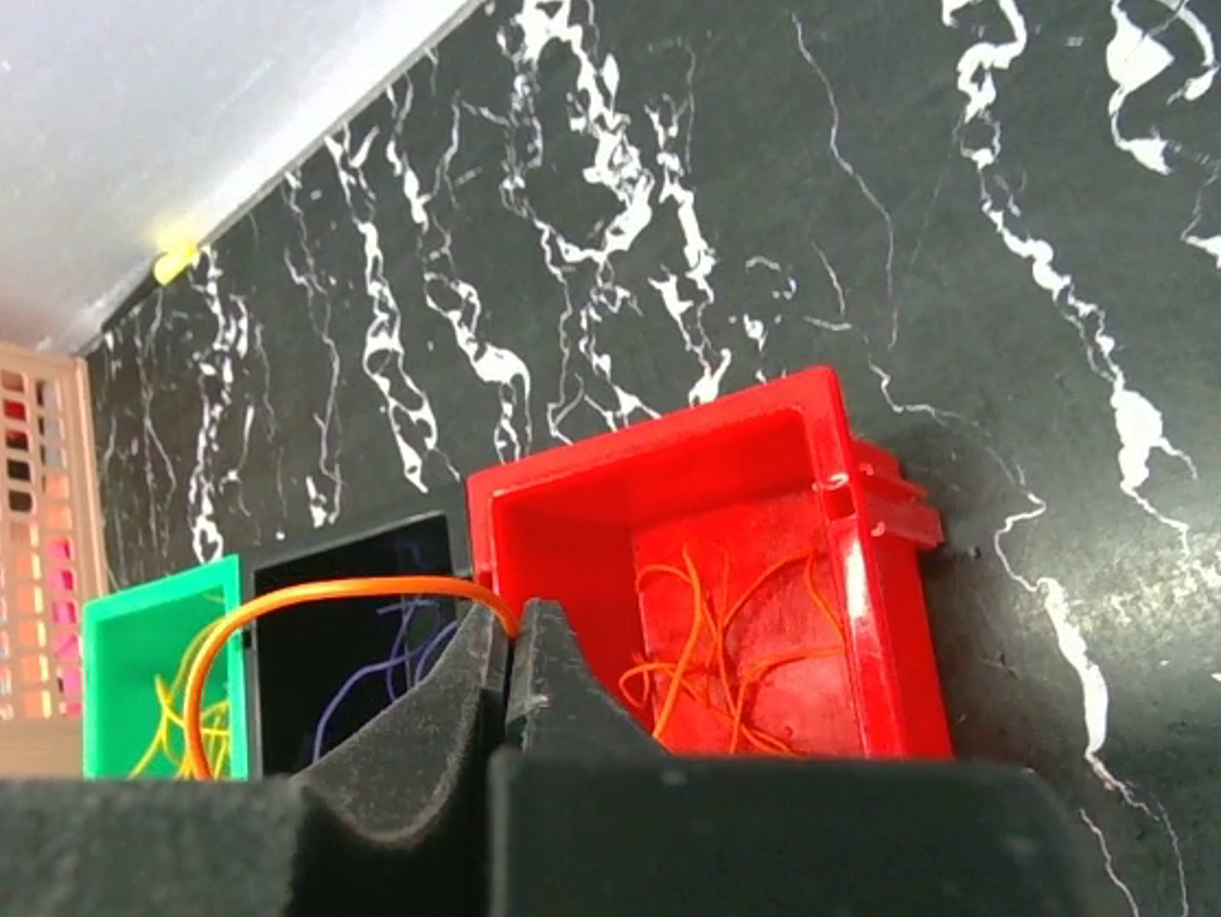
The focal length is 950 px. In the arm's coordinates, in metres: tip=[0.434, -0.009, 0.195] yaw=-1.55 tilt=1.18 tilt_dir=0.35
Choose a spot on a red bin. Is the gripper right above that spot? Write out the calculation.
Red bin: at (885, 611)
Going straight down, the gripper lands at: (899, 652)
Offset right in the picture: about 0.021 m
Offset up in the picture: about 0.008 m
Picture right, in the arm's axes = (cos(yaw), sin(yaw)) = (cos(-1.55), sin(-1.55)) = (0.021, -1.000)
Picture up, in the arm's axes = (-sin(yaw), cos(yaw)) = (1.000, 0.021)
Move = offset right * picture right + offset up * picture up = 0.021 * (0.021, -1.000) + 0.008 * (1.000, 0.021) = (0.008, -0.021) m
Target = tip + move = (0.434, -0.009) + (0.008, -0.021) = (0.442, -0.030) m
Distance to move = sqrt(0.008^2 + (-0.021)^2) = 0.022 m
Lined up (within 0.02 m)? 0.022 >= 0.02, so no
